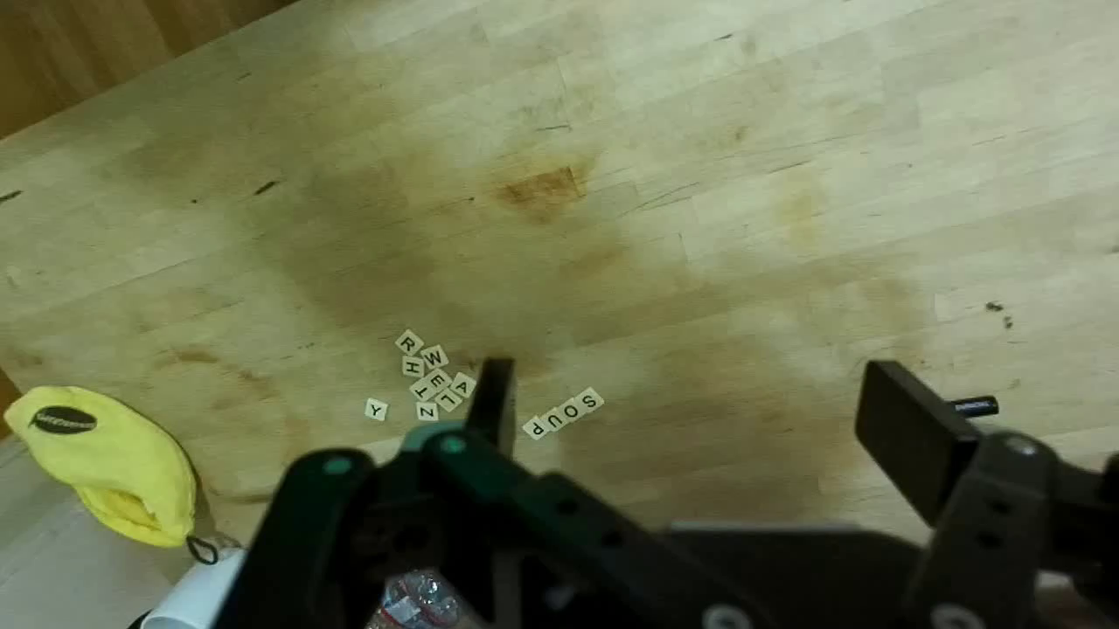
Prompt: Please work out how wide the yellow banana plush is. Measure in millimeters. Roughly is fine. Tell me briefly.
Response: It measures about 99 mm.

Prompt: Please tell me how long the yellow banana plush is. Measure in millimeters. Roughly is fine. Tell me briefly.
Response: I'd say 201 mm.

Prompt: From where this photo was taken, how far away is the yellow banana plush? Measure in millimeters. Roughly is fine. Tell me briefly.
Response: Its depth is about 612 mm.

